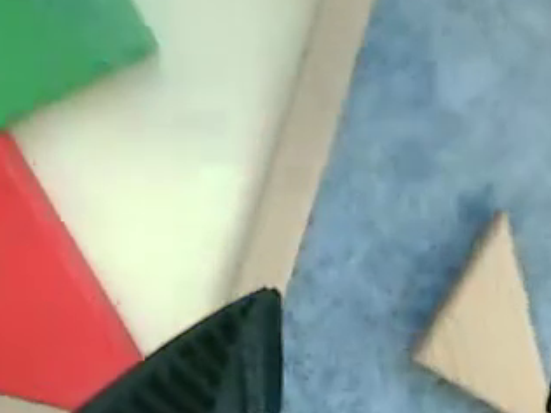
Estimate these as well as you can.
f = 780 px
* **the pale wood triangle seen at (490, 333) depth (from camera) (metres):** 0.154
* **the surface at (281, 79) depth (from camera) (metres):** 0.155
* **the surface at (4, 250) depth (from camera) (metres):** 0.152
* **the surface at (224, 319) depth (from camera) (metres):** 0.117
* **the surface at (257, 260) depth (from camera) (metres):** 0.155
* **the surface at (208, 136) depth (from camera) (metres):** 0.157
